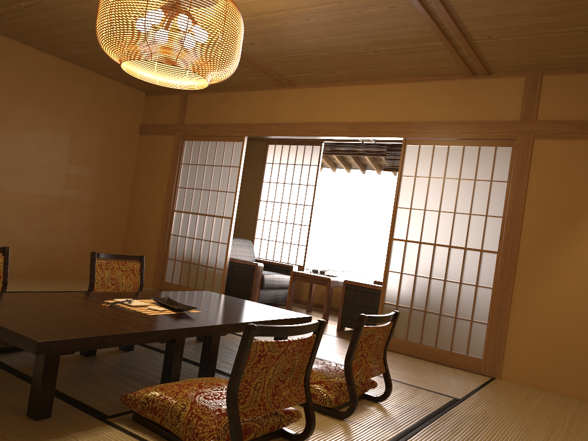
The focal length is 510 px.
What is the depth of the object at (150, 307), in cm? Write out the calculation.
Edge pixels: (102, 304), (199, 311)
Actual size ≈ 57.6 cm
Size in the image = √((199 − 102)² + (311 − 304)²) = 97 px
Depth = focal length × actual size ÷ size in the image = 510 × 57.6 ÷ 97 = 302.8 cm
